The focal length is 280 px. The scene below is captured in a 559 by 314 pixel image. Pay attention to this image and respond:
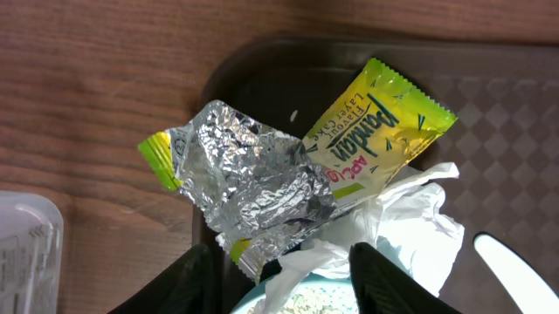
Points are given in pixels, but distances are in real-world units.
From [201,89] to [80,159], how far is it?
0.082 meters

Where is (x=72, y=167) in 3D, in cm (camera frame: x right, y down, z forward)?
(-12.3, 0.6, 16.5)

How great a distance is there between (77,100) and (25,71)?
34 mm

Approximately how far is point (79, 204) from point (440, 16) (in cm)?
24.4

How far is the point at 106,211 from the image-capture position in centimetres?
16.6

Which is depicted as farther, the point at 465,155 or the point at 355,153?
the point at 465,155

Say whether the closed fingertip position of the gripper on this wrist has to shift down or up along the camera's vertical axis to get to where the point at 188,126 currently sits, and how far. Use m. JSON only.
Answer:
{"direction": "up", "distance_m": 0.048}

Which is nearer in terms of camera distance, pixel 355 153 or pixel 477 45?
pixel 355 153

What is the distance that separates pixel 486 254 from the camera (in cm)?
16.8

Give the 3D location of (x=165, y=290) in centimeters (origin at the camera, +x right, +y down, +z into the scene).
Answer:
(-2.5, 2.9, 6.2)

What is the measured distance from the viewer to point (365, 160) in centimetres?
14.5

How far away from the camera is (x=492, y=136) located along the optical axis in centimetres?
17.0

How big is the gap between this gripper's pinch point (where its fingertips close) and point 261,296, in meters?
0.035

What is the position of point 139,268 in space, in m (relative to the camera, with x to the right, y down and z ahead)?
(-0.084, 0.065, 0.166)

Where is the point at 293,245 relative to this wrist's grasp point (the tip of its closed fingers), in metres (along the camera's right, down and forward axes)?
(0.006, 0.004, 0.027)

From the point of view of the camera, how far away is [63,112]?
16.5 cm

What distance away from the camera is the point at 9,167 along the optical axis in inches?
6.46

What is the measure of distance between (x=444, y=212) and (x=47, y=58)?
252mm

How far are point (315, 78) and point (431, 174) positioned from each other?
82 millimetres

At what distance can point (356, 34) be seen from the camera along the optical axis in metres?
0.170

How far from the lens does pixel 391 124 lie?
0.150m

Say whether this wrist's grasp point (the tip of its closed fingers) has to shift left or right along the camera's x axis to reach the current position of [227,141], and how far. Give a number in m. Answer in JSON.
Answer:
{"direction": "left", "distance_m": 0.025}

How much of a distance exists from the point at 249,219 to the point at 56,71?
0.146m

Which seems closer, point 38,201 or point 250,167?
point 250,167

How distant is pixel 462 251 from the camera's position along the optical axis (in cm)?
16.9
